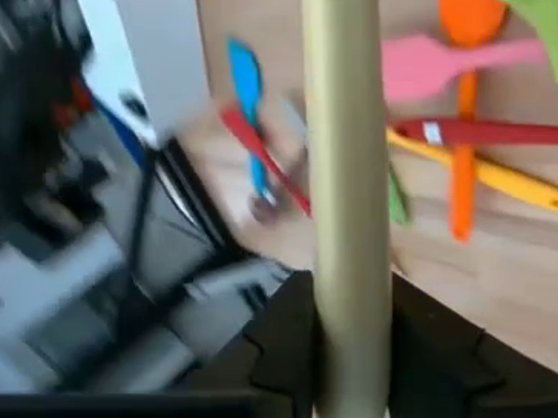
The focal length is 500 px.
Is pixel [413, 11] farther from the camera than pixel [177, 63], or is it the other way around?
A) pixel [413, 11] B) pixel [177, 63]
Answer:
B
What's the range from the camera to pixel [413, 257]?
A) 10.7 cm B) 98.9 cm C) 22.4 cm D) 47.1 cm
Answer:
D
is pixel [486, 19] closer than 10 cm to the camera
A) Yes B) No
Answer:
B
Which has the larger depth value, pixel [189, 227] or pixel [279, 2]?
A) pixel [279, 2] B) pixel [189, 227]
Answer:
B
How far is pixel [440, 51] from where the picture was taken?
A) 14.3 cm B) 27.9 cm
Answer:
B
